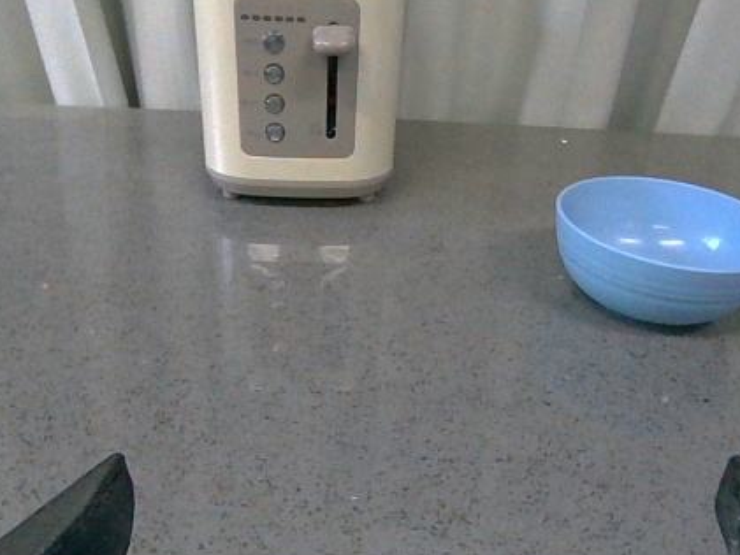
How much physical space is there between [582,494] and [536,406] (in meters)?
0.063

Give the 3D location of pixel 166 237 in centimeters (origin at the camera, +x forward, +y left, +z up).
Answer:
(52.1, 15.1, 2.9)

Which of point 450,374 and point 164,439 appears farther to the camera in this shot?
point 450,374

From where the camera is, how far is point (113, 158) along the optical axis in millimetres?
665

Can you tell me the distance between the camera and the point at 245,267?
0.485 m

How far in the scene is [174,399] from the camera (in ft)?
1.169

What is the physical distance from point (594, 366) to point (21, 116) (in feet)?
2.176

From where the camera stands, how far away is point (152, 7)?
74.4cm

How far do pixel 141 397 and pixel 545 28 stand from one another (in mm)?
602

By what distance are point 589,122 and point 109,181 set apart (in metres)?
0.518

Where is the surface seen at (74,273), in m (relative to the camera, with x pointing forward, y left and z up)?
(0.467, 0.198, 0.003)

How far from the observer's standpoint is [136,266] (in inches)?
18.94

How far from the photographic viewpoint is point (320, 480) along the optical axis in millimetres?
311

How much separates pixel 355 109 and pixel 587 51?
1.159ft

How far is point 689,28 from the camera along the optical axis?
30.12 inches

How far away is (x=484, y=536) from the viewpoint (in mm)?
287

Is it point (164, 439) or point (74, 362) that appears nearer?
point (164, 439)

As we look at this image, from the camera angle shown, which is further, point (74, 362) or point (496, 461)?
point (74, 362)

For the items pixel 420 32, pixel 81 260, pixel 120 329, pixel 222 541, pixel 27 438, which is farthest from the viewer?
pixel 420 32

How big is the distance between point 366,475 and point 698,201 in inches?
13.15

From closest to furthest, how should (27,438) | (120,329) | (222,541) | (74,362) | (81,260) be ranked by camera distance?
(222,541)
(27,438)
(74,362)
(120,329)
(81,260)

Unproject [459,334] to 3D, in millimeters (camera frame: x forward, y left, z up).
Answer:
(424, -54, -35)

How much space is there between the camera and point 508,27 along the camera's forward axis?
0.777 meters
